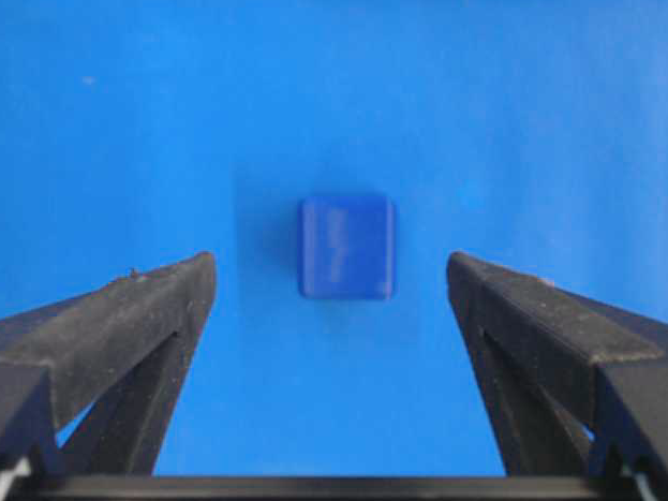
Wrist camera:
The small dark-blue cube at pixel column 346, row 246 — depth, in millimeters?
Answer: 263 millimeters, roughly.
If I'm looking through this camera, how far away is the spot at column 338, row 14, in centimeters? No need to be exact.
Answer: Roughly 29 centimeters.
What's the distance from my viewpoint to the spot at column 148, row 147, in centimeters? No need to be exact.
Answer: It's about 30 centimeters away.
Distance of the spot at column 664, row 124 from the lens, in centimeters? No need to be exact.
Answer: I'd estimate 30 centimeters.
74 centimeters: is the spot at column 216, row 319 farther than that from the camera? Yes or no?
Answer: no
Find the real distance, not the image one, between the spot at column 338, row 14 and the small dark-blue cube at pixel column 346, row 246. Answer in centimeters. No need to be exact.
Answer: Around 10 centimeters.
